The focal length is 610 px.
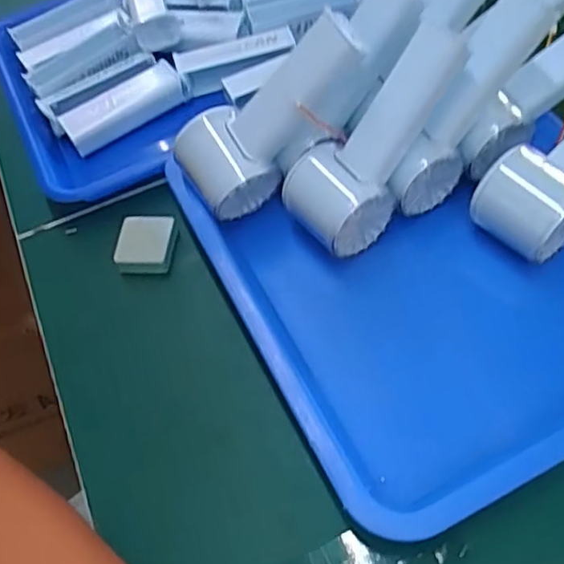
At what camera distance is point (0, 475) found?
324 millimetres

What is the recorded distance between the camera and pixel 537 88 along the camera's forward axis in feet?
1.377

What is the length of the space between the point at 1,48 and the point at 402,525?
0.536m

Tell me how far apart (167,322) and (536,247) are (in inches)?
10.35

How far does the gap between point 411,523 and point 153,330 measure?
24.3cm

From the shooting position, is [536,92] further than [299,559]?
Yes

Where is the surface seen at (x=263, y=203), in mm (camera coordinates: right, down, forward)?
(-13, -56, 450)

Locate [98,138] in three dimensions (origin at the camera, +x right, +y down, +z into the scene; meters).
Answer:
(-0.147, -0.115, 0.512)

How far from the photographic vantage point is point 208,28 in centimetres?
55.4

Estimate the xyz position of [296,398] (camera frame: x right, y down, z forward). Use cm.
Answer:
(0.9, 6.7, 34.7)

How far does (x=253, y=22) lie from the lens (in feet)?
1.800

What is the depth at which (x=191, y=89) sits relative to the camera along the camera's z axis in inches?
20.70

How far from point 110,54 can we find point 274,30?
0.143m

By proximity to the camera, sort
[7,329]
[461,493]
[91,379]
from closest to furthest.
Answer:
[461,493], [91,379], [7,329]

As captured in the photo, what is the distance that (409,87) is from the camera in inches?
14.86

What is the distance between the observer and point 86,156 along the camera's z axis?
0.518 metres

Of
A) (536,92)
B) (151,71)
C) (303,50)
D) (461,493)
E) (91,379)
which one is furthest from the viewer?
(151,71)

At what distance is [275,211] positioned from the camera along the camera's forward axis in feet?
1.478

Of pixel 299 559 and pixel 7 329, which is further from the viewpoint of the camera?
pixel 7 329

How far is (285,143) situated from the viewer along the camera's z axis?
0.414 metres

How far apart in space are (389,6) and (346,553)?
0.330 meters

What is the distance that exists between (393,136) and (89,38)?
1.045 feet
